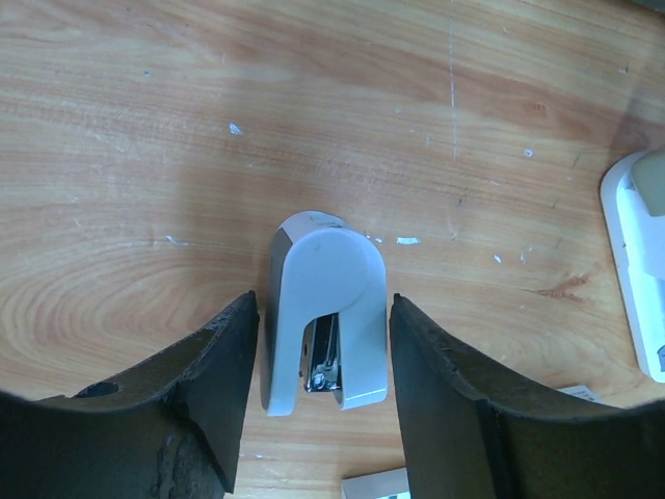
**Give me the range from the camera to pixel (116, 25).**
12.3 centimeters.

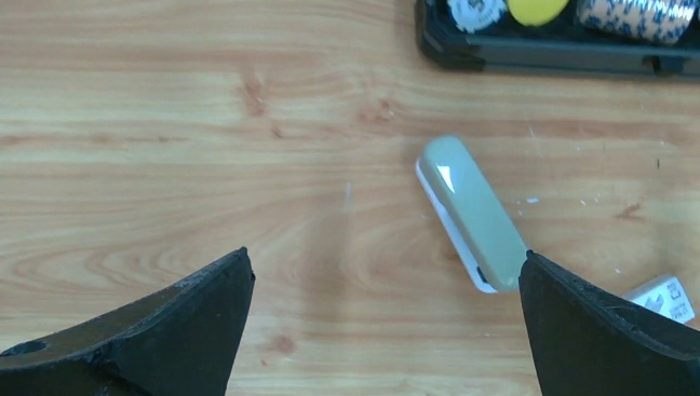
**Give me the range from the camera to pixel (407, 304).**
30.8 centimeters.

